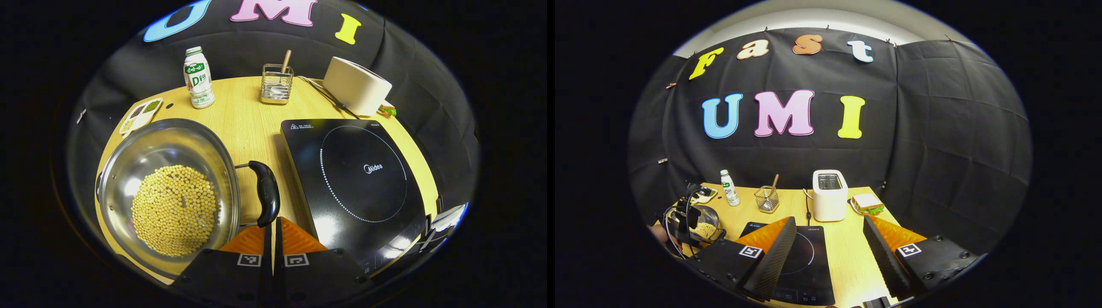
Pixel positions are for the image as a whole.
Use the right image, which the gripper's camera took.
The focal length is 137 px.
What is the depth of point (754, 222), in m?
0.390
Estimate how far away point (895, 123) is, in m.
0.934
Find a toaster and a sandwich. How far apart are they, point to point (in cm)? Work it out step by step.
Toaster: pixel (830, 194), depth: about 45.0 cm
Sandwich: pixel (868, 203), depth: about 53.4 cm
Difference in the image plane: about 18.1 cm
Depth difference = 53.4 - 45.0 = 8.4 cm
Straight-line distance = sqrt(difference in the image plane^2 + depth difference^2) = sqrt(18.1^2 + 8.4^2) = 20.0 cm
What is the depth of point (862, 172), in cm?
97.9
